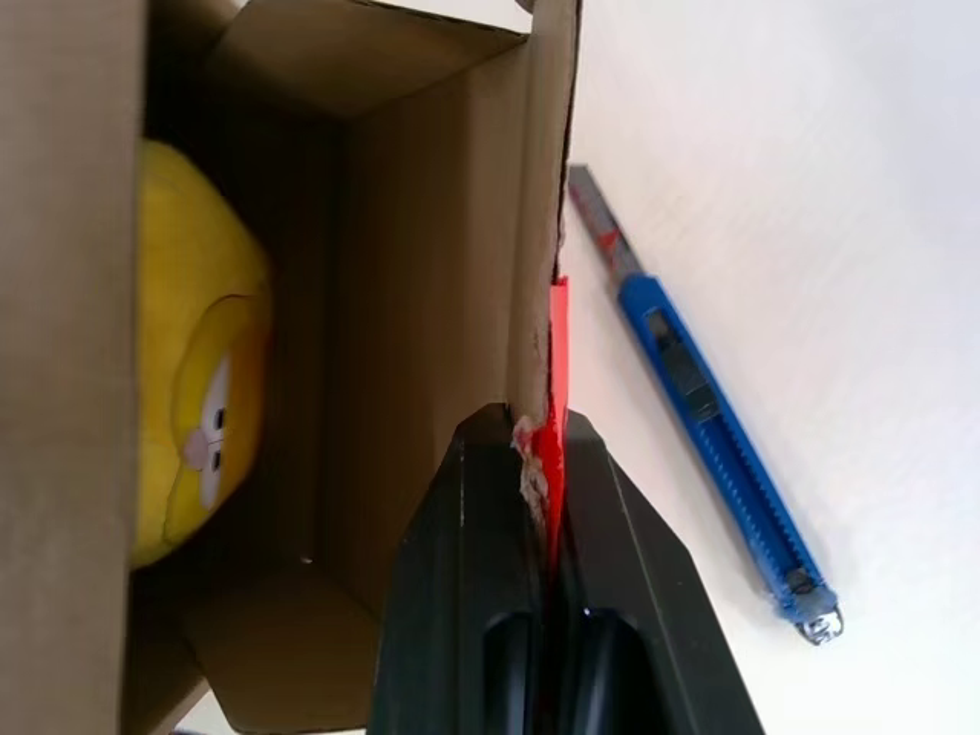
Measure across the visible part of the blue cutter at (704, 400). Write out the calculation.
Real size ~ 1.5 cm
Edge pixels: (678, 415), (722, 391)
Apparent size = sqrt((722 - 678)**2 + (415 - 391)**2) = 50 px
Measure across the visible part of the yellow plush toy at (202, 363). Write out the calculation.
Real size ~ 6.3 cm
Edge pixels: (199, 527), (206, 179)
Apparent size = sqrt((206 - 199)**2 + (527 - 179)**2) = 348 px
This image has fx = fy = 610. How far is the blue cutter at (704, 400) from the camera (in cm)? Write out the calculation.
Distance = focal length * real size / apparent size = 610 * 1.5 / 50 = 18.3 cm
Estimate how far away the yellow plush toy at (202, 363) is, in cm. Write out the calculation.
Distance = focal length * real size / apparent size = 610 * 6.3 / 348 = 11.0 cm
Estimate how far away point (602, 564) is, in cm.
6.2
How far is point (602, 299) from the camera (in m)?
0.197
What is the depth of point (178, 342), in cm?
9.8
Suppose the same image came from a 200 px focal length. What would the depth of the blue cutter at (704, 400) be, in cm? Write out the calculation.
Distance = focal length * real size / apparent size = 200 * 1.5 / 50 = 6.0 cm
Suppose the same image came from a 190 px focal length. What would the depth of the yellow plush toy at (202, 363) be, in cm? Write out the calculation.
Distance = focal length * real size / apparent size = 190 * 6.3 / 348 = 3.4 cm
